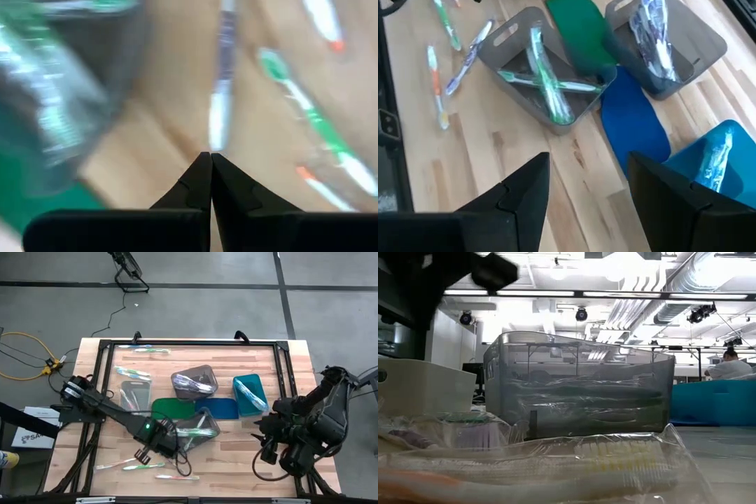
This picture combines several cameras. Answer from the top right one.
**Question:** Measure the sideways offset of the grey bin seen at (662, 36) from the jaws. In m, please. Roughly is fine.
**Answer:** 0.15 meters to the right.

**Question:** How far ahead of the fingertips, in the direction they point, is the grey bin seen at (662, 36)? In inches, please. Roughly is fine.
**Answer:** 13 inches.

